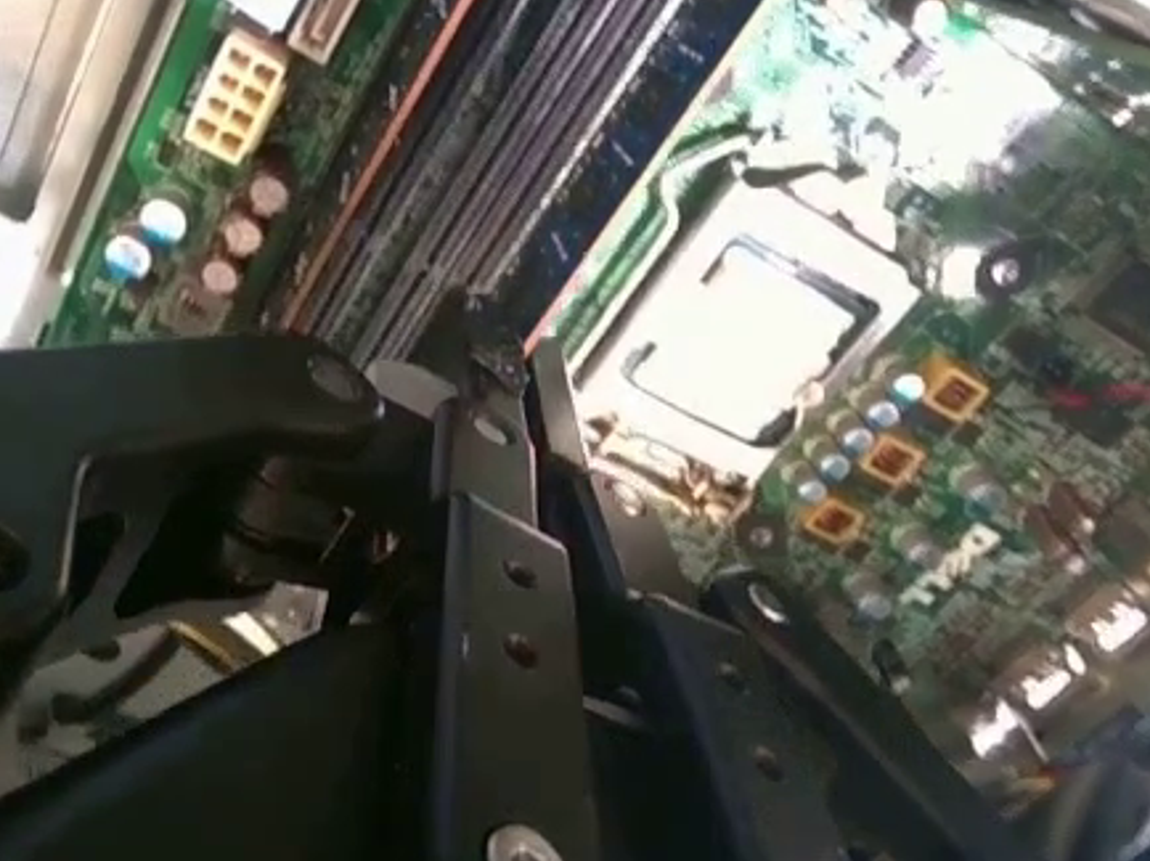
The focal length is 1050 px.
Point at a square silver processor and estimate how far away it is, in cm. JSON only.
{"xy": [759, 316], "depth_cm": 20.1}
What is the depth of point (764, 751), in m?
0.08
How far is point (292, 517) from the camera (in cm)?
10.8
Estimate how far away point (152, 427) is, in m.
0.09
